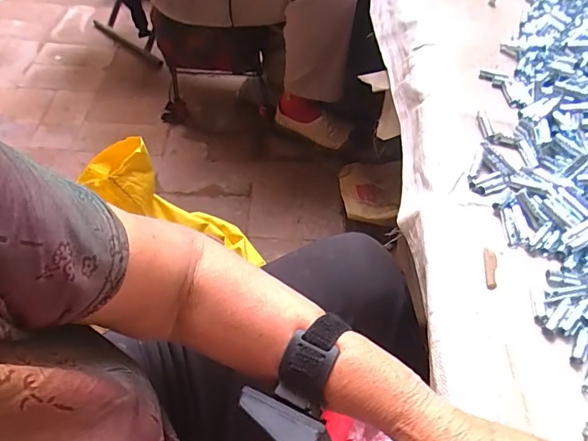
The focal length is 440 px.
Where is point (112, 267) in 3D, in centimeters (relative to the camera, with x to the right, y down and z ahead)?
(-11.0, 2.9, 26.7)

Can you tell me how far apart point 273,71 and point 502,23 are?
54.8 cm

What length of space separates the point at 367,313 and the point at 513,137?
27.8 cm

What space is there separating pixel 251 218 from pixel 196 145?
0.283 m

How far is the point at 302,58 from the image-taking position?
2.952ft

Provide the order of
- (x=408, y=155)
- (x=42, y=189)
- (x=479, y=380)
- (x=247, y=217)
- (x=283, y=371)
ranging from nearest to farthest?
(x=42, y=189)
(x=283, y=371)
(x=479, y=380)
(x=408, y=155)
(x=247, y=217)

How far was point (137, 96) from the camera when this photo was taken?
1.222 metres

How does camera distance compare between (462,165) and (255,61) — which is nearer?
(462,165)

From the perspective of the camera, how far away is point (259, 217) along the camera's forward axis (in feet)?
3.264

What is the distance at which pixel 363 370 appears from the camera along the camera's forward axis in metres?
0.296

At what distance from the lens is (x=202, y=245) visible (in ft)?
1.145

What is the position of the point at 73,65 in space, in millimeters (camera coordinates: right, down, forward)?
(-657, -462, 1316)

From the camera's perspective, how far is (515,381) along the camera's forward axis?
354mm

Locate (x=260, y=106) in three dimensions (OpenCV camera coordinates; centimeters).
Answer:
(-8.8, -30.2, 117.4)

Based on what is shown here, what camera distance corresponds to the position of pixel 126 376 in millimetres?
296

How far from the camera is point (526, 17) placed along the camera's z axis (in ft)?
2.268

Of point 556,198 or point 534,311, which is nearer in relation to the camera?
point 534,311

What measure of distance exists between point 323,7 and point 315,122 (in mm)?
306

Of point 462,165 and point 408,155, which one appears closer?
point 462,165

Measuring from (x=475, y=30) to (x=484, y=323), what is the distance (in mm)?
485

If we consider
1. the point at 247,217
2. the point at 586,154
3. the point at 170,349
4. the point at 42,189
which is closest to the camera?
the point at 42,189

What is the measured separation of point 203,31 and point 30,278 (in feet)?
2.944

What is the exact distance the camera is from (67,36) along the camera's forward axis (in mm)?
1379
